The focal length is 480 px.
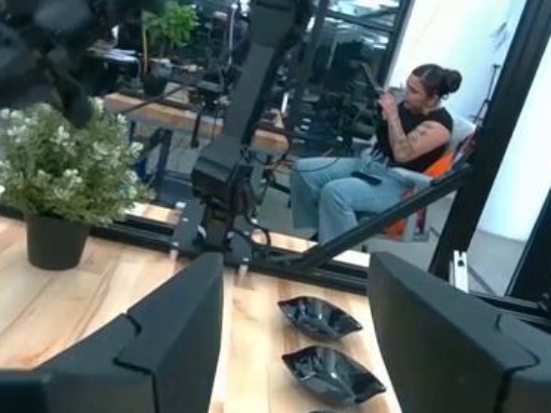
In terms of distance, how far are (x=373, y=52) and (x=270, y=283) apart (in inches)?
125.49

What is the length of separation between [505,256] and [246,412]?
3413mm

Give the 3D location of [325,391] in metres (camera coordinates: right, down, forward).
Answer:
(0.050, 0.190, 0.499)

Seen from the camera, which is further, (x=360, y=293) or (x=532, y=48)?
(x=360, y=293)

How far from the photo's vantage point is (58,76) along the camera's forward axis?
1.417 ft

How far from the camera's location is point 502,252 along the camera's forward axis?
3502 mm

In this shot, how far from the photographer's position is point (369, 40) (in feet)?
11.600

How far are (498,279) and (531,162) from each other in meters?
0.912

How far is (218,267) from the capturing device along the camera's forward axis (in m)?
0.098

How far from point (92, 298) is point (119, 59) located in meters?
3.231

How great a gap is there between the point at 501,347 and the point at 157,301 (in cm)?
5.2

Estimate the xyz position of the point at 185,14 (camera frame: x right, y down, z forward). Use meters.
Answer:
(-0.363, -0.777, 1.901)

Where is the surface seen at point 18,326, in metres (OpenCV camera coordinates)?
(-0.267, 0.125, 0.488)

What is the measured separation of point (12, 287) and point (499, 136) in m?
0.673

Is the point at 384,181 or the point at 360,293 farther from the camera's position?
the point at 384,181

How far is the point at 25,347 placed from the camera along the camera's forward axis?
46.4 centimetres

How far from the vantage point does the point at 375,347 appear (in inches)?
24.59

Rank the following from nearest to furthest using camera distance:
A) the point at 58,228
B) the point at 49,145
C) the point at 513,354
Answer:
the point at 513,354 → the point at 49,145 → the point at 58,228

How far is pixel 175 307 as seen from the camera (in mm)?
77

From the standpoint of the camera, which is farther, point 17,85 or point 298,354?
point 298,354

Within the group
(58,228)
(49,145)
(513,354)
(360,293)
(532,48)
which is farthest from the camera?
(360,293)

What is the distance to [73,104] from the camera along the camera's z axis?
1.596 ft

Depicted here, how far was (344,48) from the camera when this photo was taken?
356.7 centimetres
